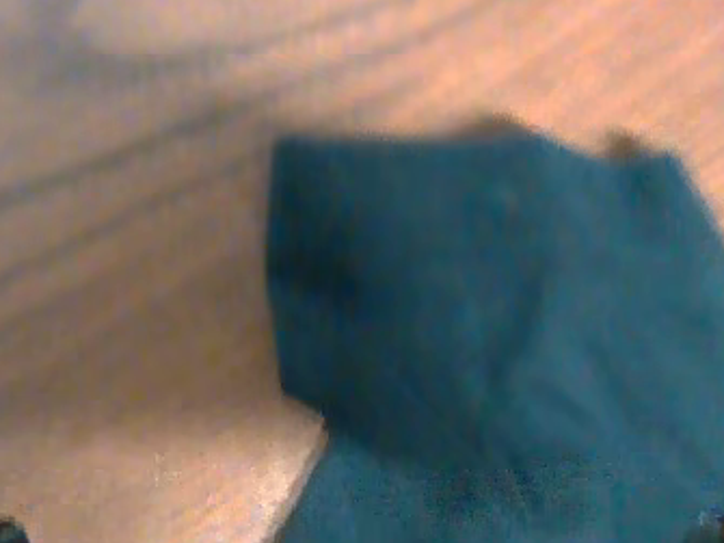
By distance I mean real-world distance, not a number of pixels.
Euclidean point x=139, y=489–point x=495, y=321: 95 millimeters.
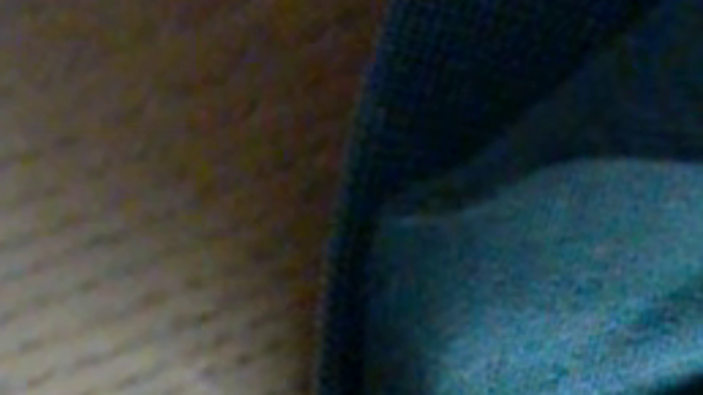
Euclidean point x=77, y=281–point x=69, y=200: 8 millimeters.
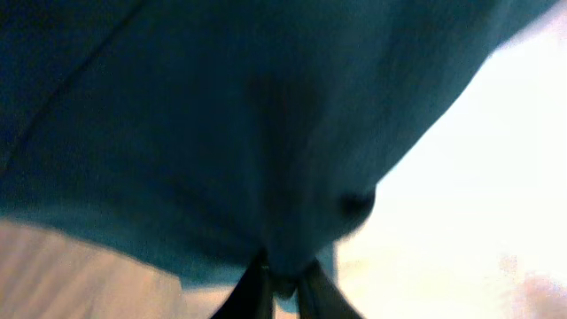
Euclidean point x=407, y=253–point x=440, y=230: 15 millimeters.
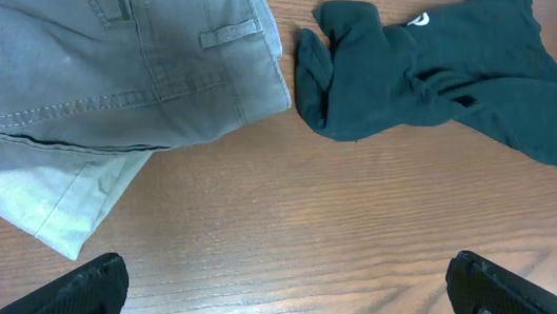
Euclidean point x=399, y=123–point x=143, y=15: 255 millimeters.
